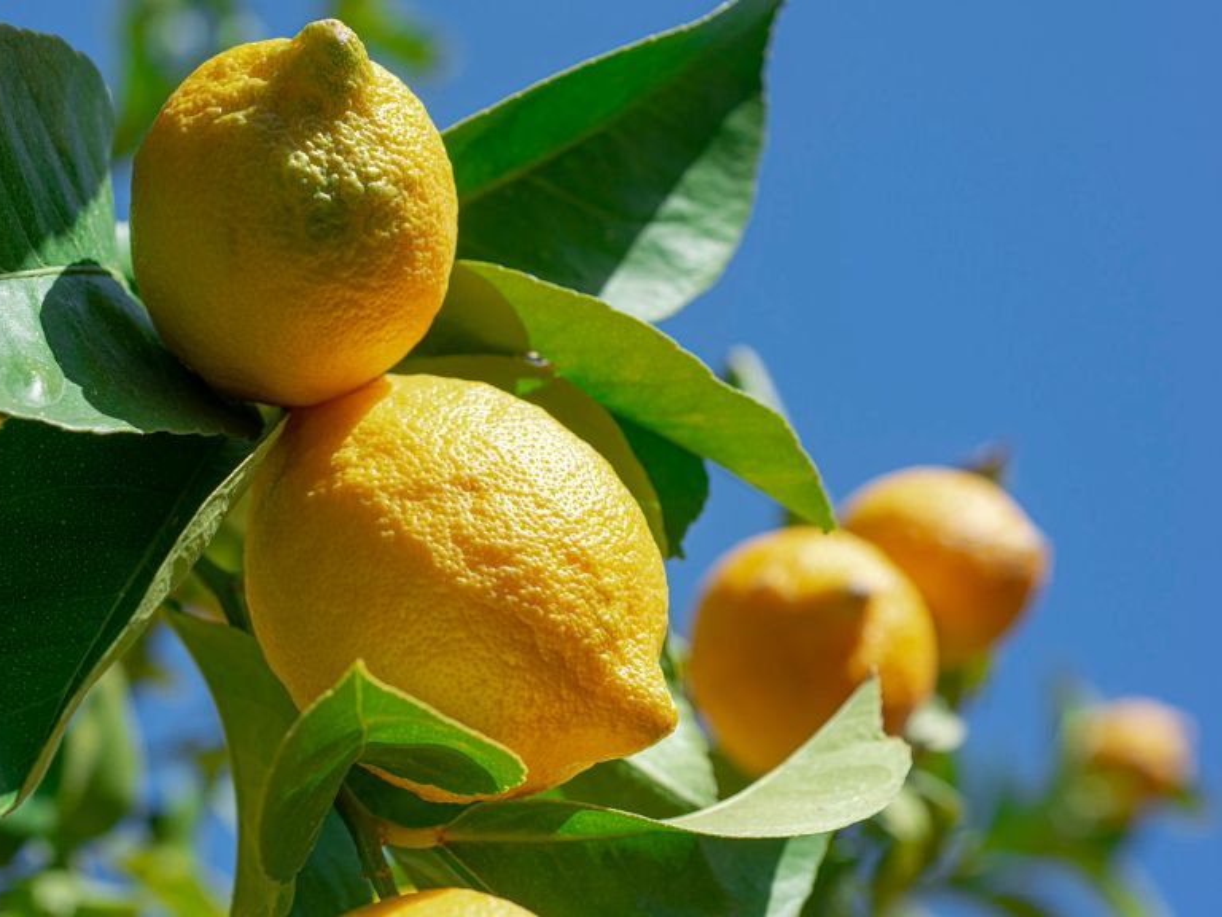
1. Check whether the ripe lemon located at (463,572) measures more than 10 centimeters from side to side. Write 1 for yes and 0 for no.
0
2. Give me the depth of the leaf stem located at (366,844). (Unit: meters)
0.439 meters
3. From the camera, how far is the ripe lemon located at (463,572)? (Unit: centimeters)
40.1 centimeters
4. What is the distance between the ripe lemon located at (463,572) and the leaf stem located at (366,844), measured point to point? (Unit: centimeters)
6.5 centimeters
